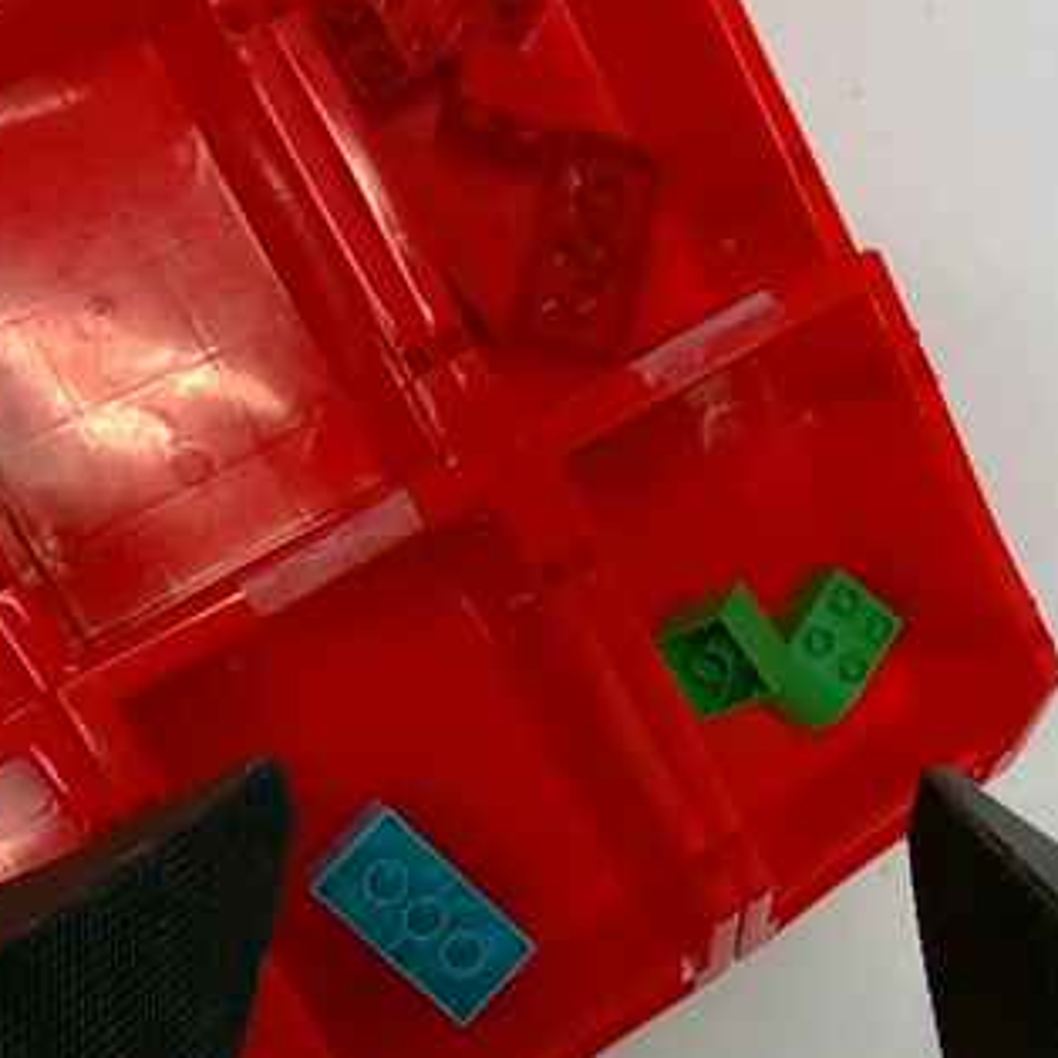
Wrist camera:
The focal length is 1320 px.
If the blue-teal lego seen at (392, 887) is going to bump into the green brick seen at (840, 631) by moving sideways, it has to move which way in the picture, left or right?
Right

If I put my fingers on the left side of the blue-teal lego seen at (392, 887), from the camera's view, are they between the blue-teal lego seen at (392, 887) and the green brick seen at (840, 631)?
No

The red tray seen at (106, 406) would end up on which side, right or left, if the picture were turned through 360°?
Left

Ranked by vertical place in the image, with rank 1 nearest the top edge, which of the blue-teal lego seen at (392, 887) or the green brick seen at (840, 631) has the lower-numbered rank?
The green brick

